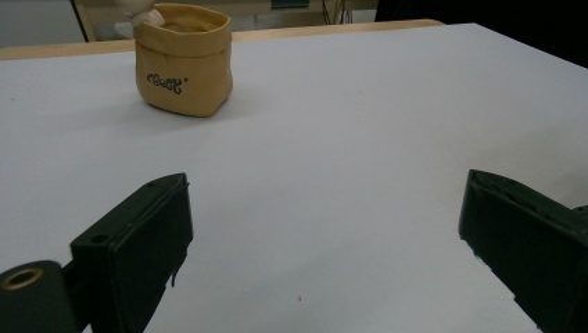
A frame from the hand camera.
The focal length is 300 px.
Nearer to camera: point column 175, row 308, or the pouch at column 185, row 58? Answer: Point column 175, row 308 is the nearer one.
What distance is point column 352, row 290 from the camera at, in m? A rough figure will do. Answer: That's 0.17 m.
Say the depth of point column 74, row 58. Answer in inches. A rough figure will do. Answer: The depth is 13 in.
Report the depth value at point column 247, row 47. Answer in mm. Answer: Its depth is about 410 mm.
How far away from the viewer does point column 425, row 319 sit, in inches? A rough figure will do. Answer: Approximately 6 in.
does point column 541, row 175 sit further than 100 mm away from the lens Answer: Yes.
